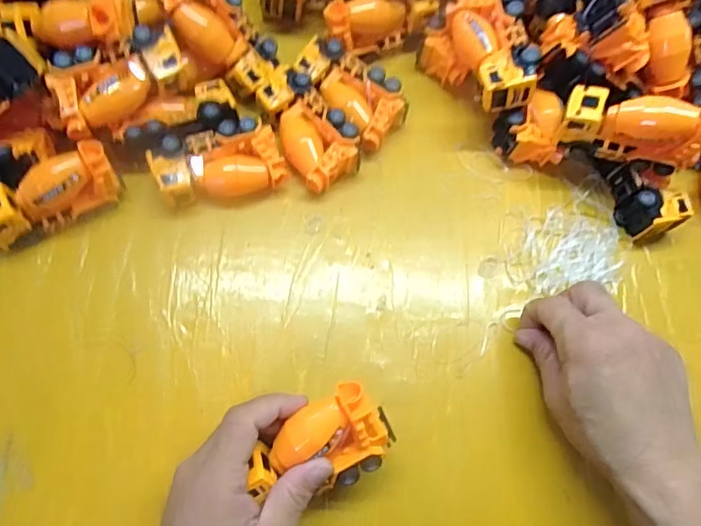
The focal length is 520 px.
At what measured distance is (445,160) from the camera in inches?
18.38

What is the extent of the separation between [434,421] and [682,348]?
8.15 inches

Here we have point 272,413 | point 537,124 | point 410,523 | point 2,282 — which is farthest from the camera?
point 537,124

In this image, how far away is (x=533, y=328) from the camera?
39.7 cm

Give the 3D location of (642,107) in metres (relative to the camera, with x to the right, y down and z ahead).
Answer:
(0.214, -0.114, 0.401)

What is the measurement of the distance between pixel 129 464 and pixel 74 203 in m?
0.20

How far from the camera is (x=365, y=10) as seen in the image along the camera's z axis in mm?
462

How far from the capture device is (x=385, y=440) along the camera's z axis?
325mm

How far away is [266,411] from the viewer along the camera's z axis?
12.06 inches

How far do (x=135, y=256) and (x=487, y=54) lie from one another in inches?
13.02

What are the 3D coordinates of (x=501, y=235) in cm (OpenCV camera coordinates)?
(12.4, -2.2, 44.3)

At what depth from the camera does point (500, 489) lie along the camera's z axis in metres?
0.37

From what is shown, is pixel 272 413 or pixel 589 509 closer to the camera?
pixel 272 413

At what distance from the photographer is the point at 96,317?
387 millimetres

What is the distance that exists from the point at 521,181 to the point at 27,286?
418 mm

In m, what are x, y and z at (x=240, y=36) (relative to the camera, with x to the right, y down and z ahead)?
(-0.095, -0.192, 0.444)

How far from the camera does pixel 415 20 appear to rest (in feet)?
1.58

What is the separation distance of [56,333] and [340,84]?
1.012 ft

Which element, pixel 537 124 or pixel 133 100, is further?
pixel 537 124

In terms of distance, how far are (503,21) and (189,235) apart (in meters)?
0.31

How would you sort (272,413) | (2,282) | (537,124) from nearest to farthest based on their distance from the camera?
(272,413) → (2,282) → (537,124)

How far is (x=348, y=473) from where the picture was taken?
1.065 feet

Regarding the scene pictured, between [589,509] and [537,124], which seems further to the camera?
[537,124]
